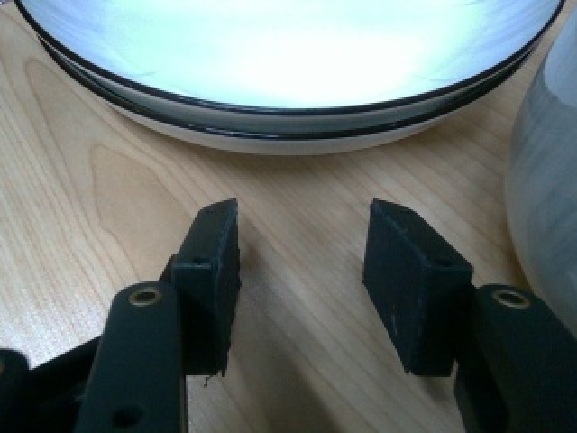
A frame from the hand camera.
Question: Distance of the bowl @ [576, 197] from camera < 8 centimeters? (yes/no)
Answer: yes

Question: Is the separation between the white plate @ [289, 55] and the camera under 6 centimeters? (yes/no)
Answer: no

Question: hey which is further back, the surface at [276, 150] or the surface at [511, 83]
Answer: the surface at [511, 83]

